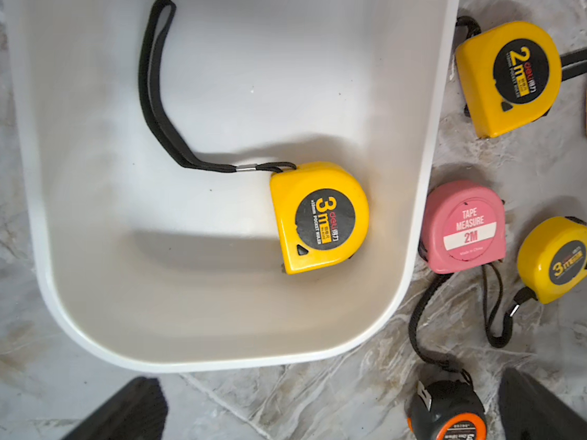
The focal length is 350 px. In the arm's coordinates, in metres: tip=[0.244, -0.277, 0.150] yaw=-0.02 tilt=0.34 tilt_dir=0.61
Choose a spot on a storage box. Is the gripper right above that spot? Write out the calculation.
Storage box: pixel (215, 359)
Going straight down, the gripper lands at: (276, 233)
Offset right in the image: about -0.035 m
Offset up in the image: about -0.044 m
Image right, in the arm's axes = (cos(yaw), sin(yaw)) = (cos(-0.02), sin(-0.02)) = (1.000, -0.020)
Image up, in the arm's axes = (-sin(yaw), cos(yaw)) = (0.020, 1.000)
Move = offset right * image right + offset up * image up = -0.035 * (1.000, -0.020) + (-0.044) * (0.020, 1.000) = (-0.036, -0.043) m
Goal = tip + move = (0.244, -0.277) + (-0.036, -0.043) = (0.208, -0.320) m
Length of the move = sqrt((-0.036)^2 + (-0.043)^2) = 0.056 m
Lined up (within 0.02 m)? 0.056 >= 0.02, so no
